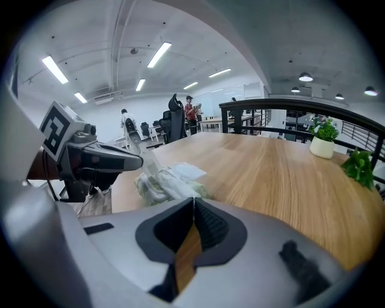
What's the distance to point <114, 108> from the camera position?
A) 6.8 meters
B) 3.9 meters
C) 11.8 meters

B)

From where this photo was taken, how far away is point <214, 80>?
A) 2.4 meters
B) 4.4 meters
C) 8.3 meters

B)

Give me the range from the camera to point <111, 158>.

0.1 meters

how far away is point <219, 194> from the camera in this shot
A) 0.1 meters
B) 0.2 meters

B)

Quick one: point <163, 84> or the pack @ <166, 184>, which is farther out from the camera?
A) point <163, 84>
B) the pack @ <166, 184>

A)

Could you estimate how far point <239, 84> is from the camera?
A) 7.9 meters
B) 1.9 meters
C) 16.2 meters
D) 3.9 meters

D)

